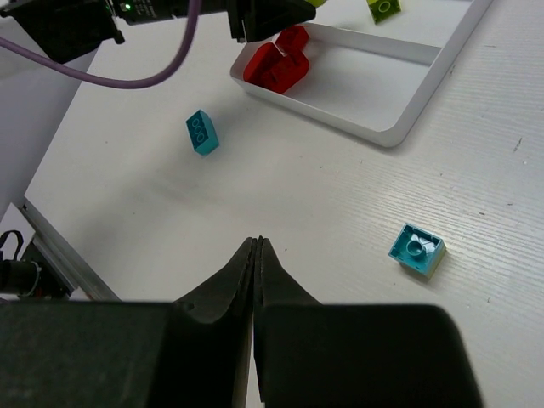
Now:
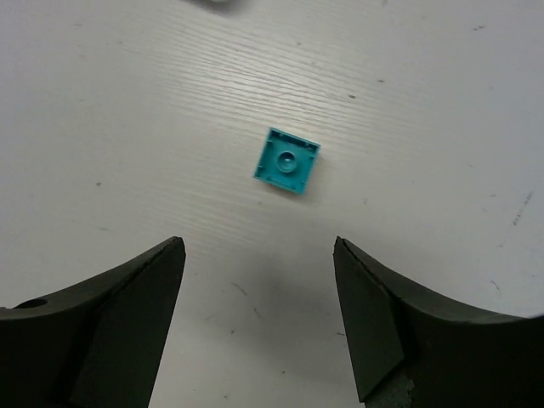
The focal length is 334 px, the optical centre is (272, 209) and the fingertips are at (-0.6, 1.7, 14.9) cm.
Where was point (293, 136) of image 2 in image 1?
[421, 230]
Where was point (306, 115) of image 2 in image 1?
[441, 223]
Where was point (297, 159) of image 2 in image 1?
[423, 247]
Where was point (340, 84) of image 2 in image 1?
[472, 204]
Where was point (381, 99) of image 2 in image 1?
[508, 218]
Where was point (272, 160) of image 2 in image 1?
[405, 246]
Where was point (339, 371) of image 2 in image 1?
out of view
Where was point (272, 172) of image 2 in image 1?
[404, 255]
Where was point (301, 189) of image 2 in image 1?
[424, 269]
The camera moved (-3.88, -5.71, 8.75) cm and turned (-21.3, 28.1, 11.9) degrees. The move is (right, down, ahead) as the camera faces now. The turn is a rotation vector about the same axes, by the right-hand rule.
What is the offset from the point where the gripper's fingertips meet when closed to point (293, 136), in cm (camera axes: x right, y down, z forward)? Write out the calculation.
Same point in image 1: (421, 230)
Lens distortion: small
With the camera's turn undone = (421, 230) rotated by (21.3, -28.1, -11.9) degrees = (239, 90)
Shift in x = 239 - 293 = -54 px
Pixels from centre = 239 - 272 = -33 px
Depth = (focal length * move right - pixels from centre * move ahead) / shift = (334 * (-3.88) - (-33) * 8.75) / (-54) = (-1295.92 - (-288.75)) / (-54) = -1007.17 / (-54) = 18.7 cm
Right of the camera = (x - centre x) * depth / focal length = (293 - 272) * 18.7 / 334 = 1.2 cm
Down from the camera = (y - centre y) * depth / focal length = (136 - 209) * 18.7 / 334 = -4.1 cm
From the fingertips = (right, down, depth) - fingertips = (1.2, -4.1, 18.7) - (-0.6, 1.7, 14.9) = (1.8, -5.8, 3.8) cm
Between the fingers? no
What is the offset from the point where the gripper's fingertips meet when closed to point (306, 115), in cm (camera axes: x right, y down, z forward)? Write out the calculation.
Same point in image 1: (441, 223)
Lens distortion: small
With the camera's turn undone = (441, 223) rotated by (21.3, -28.1, -11.9) degrees = (255, 81)
Shift in x = 255 - 306 = -51 px
Pixels from centre = 255 - 272 = -17 px
Depth = (focal length * move right - pixels from centre * move ahead) / shift = (334 * (-3.88) - (-17) * 8.75) / (-51) = (-1295.92 - (-148.75)) / (-51) = -1147.17 / (-51) = 22.5 cm
Right of the camera = (x - centre x) * depth / focal length = (306 - 272) * 22.5 / 334 = 2.3 cm
Down from the camera = (y - centre y) * depth / focal length = (115 - 209) * 22.5 / 334 = -6.3 cm
From the fingertips = (right, down, depth) - fingertips = (2.3, -6.3, 22.5) - (-0.6, 1.7, 14.9) = (2.9, -8.0, 7.6) cm
Between the fingers? no
